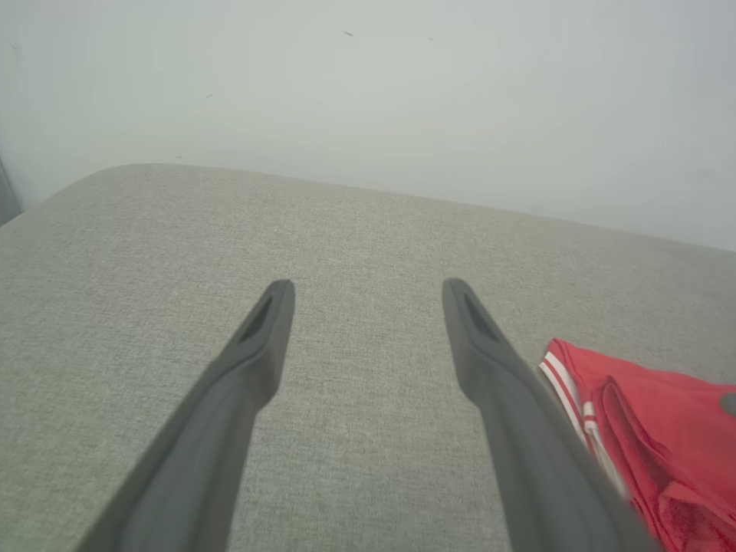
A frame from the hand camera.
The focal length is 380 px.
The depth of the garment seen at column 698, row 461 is 196 millimeters.
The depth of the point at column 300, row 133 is 614 millimeters.
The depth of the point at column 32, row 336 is 239 millimeters.
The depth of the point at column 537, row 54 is 524 millimeters.
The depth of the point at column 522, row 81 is 547 millimeters.
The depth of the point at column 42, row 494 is 176 millimeters.
